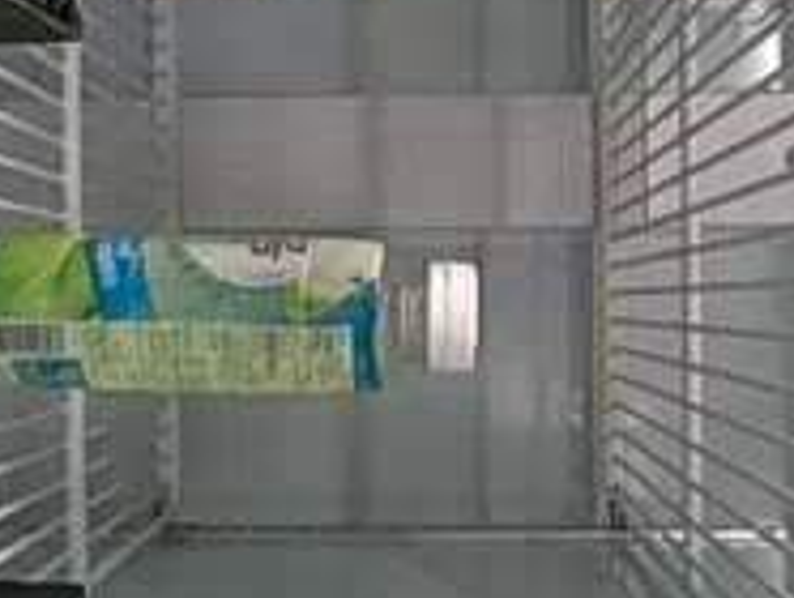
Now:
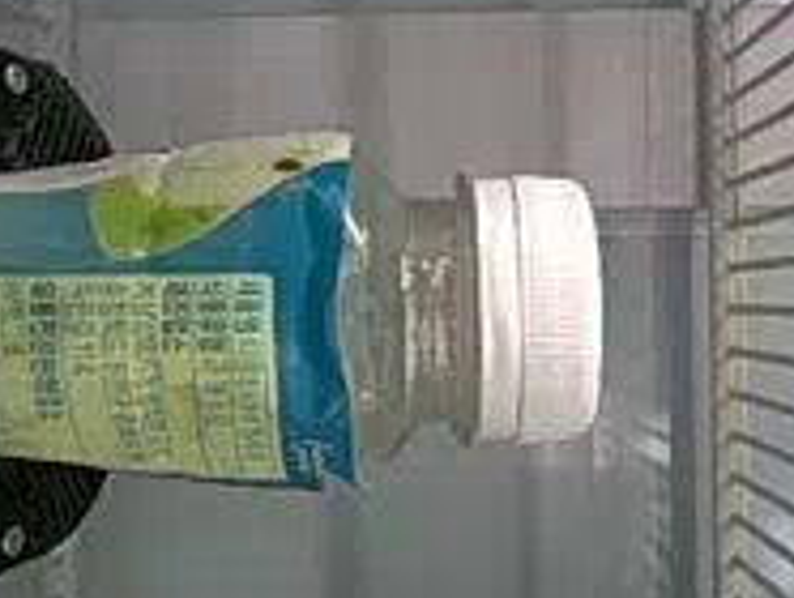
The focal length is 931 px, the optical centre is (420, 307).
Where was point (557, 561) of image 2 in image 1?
[501, 463]
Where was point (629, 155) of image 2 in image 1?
[549, 192]
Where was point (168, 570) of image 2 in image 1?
[238, 468]
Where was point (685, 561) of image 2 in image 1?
[587, 464]
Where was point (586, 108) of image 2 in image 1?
[520, 159]
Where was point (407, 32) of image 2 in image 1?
[402, 107]
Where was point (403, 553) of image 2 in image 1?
[397, 457]
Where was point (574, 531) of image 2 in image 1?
[512, 443]
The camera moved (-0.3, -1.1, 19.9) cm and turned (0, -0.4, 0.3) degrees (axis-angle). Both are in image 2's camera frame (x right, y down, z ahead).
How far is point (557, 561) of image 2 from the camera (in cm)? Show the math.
Same point in image 1: (501, 463)
Lens distortion: small
Corrected for the turn = (501, 463) rotated by (0, 0.4, -0.3) degrees = (508, 463)
Disparity in y = 463 - 561 = -98 px
Pixels from centre = 463 - 307 = 156 px
Depth = (focal length * move down - pixels from centre * move ahead) / disparity = (931 * (-1.1) - 156 * 19.9) / (-98) = (-1024.1 - 3104.4) / (-98) = -4128.5 / (-98) = 42.1 cm
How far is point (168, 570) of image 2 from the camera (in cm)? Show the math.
Same point in image 1: (238, 468)
Lens distortion: small
Corrected for the turn = (238, 468) rotated by (0, 0.4, -0.3) degrees = (246, 469)
Disparity in y = 469 - 570 = -101 px
Pixels from centre = 469 - 307 = 162 px
Depth = (focal length * move down - pixels from centre * move ahead) / disparity = (931 * (-1.1) - 162 * 19.9) / (-101) = (-1024.1 - 3223.8) / (-101) = -4247.9 / (-101) = 42.1 cm
